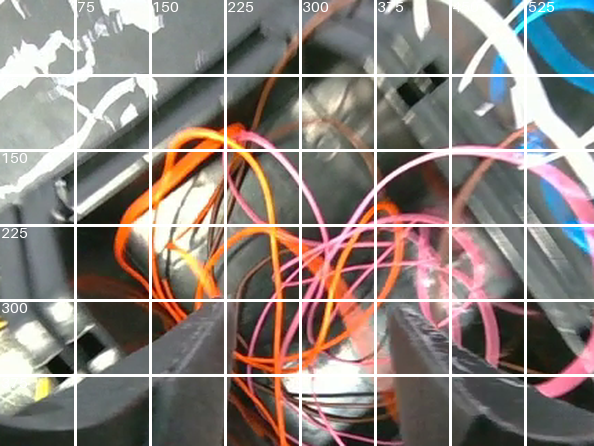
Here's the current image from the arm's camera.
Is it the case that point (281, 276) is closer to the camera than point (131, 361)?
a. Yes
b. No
b
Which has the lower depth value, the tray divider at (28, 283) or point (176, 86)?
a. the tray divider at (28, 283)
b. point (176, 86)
a
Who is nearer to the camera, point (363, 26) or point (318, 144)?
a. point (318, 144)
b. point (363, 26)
b
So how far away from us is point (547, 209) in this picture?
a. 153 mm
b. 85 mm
a
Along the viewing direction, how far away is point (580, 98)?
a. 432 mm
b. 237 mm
b
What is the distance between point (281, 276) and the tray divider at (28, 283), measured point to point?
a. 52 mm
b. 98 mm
b
